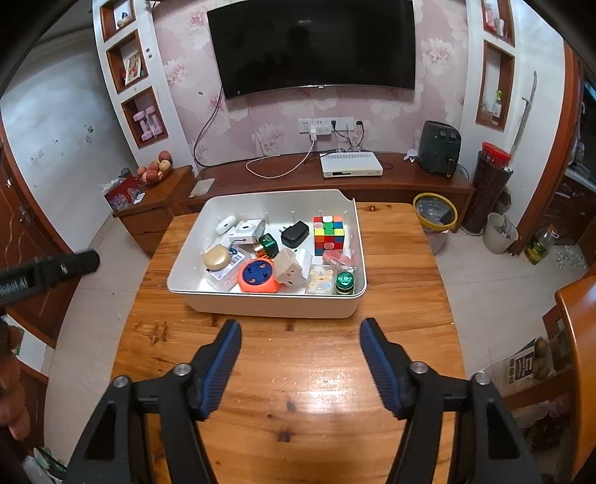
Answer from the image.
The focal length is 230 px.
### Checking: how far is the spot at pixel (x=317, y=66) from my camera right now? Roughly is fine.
roughly 0.85 metres

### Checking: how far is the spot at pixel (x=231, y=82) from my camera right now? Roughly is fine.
roughly 0.92 metres

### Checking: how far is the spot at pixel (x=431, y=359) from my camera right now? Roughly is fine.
roughly 0.29 metres

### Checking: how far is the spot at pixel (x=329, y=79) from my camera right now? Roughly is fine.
roughly 0.91 metres

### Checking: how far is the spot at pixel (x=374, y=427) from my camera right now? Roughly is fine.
roughly 0.24 metres

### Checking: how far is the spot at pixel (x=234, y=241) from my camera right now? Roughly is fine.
roughly 0.42 metres

